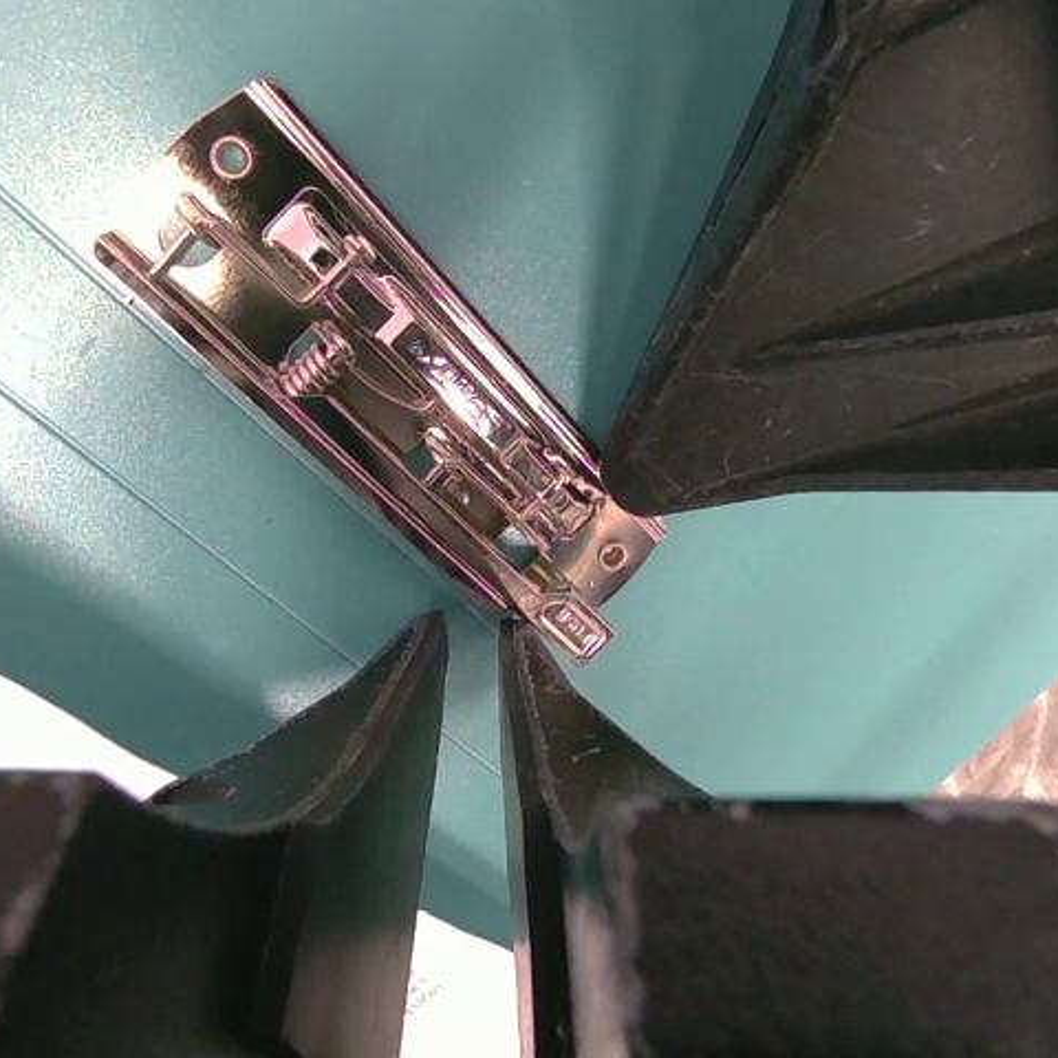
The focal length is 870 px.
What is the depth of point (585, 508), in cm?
14.5
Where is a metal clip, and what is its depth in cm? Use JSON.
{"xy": [263, 252], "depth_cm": 11.8}
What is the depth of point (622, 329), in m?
0.137
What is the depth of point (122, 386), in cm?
12.1
